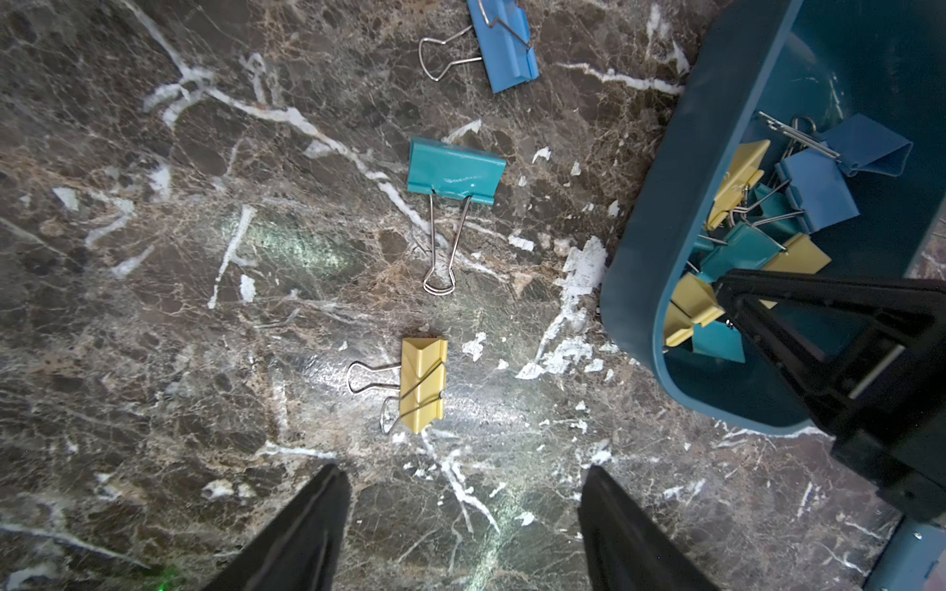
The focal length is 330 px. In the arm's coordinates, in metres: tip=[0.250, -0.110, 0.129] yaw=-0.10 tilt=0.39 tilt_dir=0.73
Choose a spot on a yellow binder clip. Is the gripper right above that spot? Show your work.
Yellow binder clip: pixel (422, 366)
Where the gripper would land: (416, 358)
Error right in the image ≈ 0.003 m
Error up in the image ≈ -0.005 m
Image right, in the arm's axes = (cos(yaw), sin(yaw)) = (cos(-0.10), sin(-0.10)) = (0.995, -0.100)
Image up, in the arm's axes = (-sin(yaw), cos(yaw)) = (0.100, 0.995)
Move = error right · image right + error up · image up = 0.003 · (0.995, -0.100) + (-0.005) · (0.100, 0.995) = (0.002, -0.005) m
Goal = tip + move = (0.250, -0.110) + (0.002, -0.005) = (0.252, -0.115) m
Distance to move = √(0.002² + (-0.005)²) = 0.005 m
Lined up (within 0.02 m)? 0.005 < 0.02, so yes
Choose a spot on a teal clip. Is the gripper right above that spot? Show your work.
Teal clip: pixel (451, 171)
Where the gripper would land: (416, 358)
Error right in the image ≈ 0.022 m
Error up in the image ≈ 0.096 m
Image right, in the arm's axes = (cos(yaw), sin(yaw)) = (cos(-0.10), sin(-0.10)) = (0.995, -0.100)
Image up, in the arm's axes = (-sin(yaw), cos(yaw)) = (0.100, 0.995)
Move = error right · image right + error up · image up = 0.022 · (0.995, -0.100) + 0.096 · (0.100, 0.995) = (0.031, 0.093) m
Goal = tip + move = (0.250, -0.110) + (0.031, 0.093) = (0.281, -0.017) m
Distance to move = √(0.031² + 0.093²) = 0.098 m
Lined up (within 0.02 m)? 0.098 ≥ 0.02, so no
